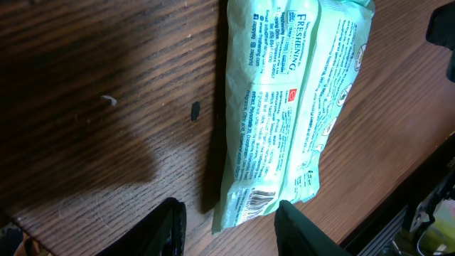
vector from the fingertips to the green packet, camera axes (x right, y down, z forward), in centimeters?
(2.7, -6.7, -1.1)
Measured from the gripper fingertips, where does the barcode sit? Use centimeters and the camera axes x right, y down, z forward, and give x, y, z.
(1.7, 0.0, 1.8)
